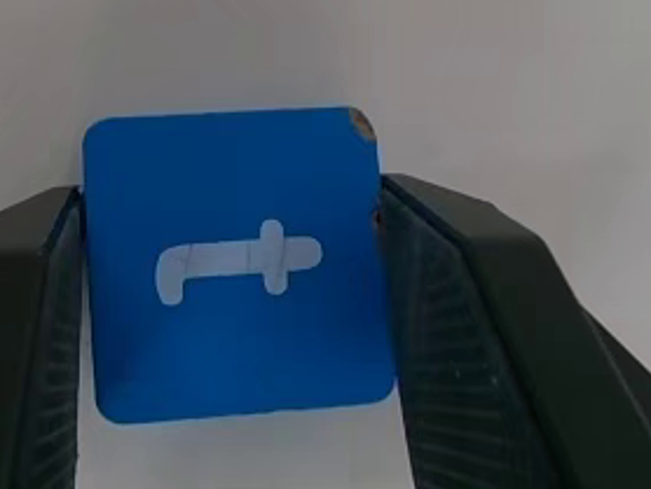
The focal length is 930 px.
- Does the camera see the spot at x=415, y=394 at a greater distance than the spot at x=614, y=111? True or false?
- false
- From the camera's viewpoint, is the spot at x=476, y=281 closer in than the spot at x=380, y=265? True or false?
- true
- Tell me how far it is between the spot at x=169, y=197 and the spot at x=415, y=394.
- about 3.1 cm
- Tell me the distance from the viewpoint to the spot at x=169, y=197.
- about 9.4 cm
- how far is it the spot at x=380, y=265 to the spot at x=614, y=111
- about 3.8 cm
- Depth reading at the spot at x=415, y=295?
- about 8.8 cm
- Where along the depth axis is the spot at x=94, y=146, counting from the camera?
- about 9.3 cm
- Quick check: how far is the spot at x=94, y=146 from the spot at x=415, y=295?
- about 3.5 cm
